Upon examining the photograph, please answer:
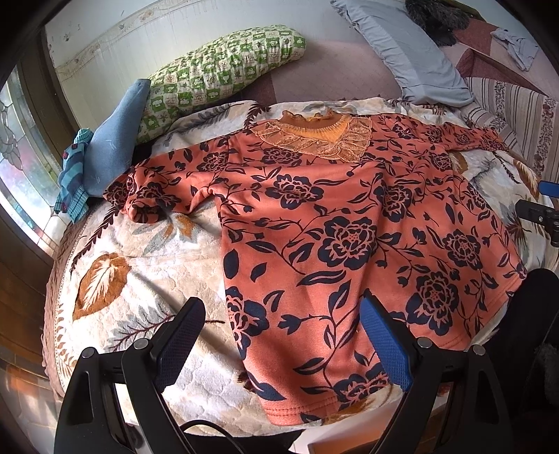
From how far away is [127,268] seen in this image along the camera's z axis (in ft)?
0.92

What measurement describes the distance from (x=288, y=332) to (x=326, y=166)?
260 millimetres

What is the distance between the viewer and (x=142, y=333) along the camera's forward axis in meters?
0.22

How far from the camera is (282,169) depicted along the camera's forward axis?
1.108 feet

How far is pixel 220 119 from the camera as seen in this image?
20.63 inches

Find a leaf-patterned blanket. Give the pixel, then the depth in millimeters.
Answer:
[140, 265], 281 millimeters

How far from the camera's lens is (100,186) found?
15.31 inches

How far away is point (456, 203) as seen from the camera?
274 millimetres

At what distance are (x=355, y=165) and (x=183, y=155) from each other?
338mm

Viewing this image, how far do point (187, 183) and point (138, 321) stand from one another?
0.25 metres

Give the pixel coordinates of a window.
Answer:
[21,168]

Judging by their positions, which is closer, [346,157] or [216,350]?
[216,350]

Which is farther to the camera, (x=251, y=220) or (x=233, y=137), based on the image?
(x=233, y=137)

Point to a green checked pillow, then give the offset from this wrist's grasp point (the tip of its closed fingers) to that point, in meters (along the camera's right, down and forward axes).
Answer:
(217, 70), offset (-0.179, -0.495, 0.329)

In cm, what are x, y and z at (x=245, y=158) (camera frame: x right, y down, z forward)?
(-7.0, -15.0, 40.7)

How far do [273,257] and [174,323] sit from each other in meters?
0.16

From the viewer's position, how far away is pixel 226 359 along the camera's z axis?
0.644ft

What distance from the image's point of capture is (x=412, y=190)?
28.4cm

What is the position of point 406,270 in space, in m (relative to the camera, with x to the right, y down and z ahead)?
(0.142, 0.040, 0.214)

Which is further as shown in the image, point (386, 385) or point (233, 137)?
point (233, 137)

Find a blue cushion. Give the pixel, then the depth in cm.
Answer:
(112, 147), 38.7 cm
